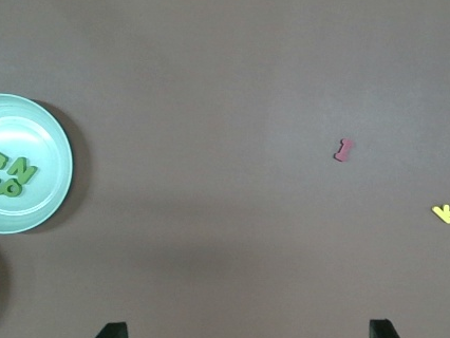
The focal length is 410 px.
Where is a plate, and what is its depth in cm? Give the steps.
Position in the image: (3, 150)
Edges: (4, 94), (4, 232)
Apparent size = 232 - 94 = 138 px
Physical size ≈ 19.8 cm
Distance from the camera = focal length * physical size / apparent size = 410 * 19.8 / 138 = 58.8 cm
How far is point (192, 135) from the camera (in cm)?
60.0
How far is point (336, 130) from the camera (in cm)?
60.1
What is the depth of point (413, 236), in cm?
60.8
